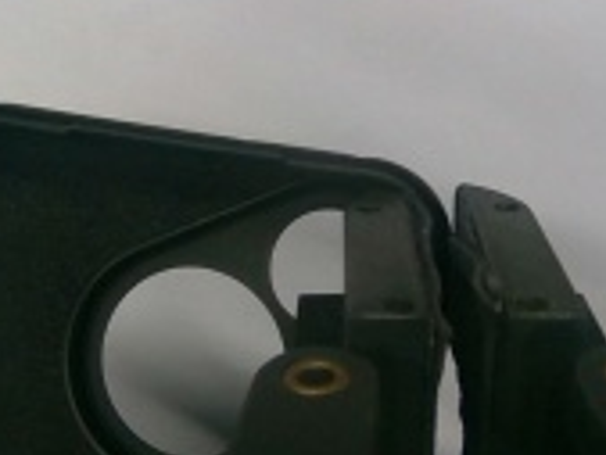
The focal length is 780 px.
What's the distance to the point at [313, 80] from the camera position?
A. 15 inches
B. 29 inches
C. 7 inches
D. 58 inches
C

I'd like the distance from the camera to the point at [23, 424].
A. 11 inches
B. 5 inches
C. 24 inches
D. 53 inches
B

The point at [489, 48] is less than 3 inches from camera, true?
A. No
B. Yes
A

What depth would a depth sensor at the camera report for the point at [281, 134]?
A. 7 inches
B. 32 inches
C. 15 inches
A

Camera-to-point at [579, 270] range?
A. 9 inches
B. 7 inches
B

